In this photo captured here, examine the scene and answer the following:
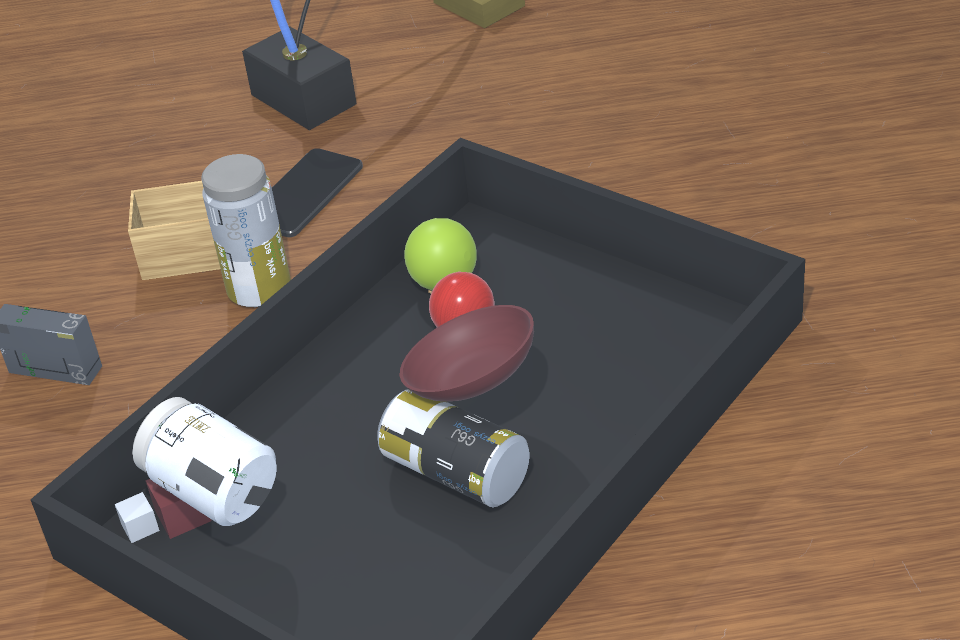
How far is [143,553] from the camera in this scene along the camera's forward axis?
4.363 feet

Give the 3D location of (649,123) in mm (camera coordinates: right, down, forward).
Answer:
(189, -219, 1852)

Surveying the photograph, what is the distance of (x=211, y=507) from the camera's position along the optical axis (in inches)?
53.34

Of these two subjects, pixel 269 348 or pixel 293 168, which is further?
pixel 293 168

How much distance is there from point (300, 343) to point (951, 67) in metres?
0.820

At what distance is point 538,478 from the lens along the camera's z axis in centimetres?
145.3

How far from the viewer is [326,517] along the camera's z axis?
144.0 cm

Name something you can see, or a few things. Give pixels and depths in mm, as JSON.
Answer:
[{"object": "bowl", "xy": [469, 354], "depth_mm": 1501}]

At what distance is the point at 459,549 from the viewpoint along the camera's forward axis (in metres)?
1.399

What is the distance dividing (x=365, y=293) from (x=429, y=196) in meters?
0.123

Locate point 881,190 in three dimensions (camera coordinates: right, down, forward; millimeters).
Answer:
(416, -134, 1723)

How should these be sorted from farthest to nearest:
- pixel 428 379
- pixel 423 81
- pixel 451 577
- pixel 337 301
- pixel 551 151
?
pixel 423 81, pixel 551 151, pixel 337 301, pixel 428 379, pixel 451 577

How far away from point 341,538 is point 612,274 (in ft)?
1.357

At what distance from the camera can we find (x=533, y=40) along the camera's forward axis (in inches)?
78.95

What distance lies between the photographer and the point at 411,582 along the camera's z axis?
1.376 m

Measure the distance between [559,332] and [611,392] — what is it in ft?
0.324

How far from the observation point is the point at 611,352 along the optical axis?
1567 mm

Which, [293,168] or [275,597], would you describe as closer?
[275,597]
